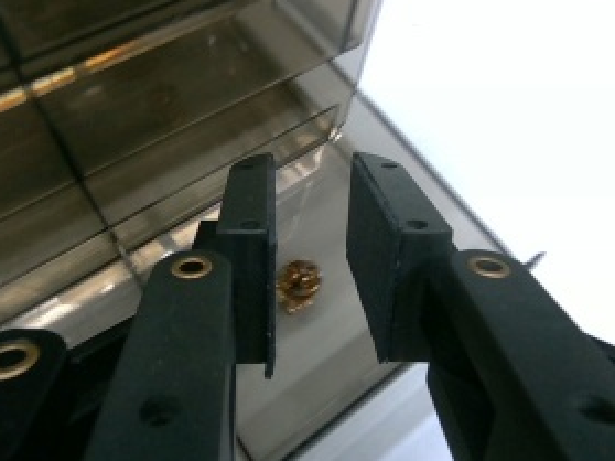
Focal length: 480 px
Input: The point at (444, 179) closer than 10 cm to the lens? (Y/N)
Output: N
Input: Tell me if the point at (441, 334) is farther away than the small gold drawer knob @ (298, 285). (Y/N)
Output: N
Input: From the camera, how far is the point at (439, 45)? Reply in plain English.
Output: Looks like 19.1 cm.
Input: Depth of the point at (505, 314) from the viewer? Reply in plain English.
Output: I'd say 6.7 cm.
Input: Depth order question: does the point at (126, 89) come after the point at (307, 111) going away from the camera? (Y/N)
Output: N
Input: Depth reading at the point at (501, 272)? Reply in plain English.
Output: 7.8 cm, roughly.
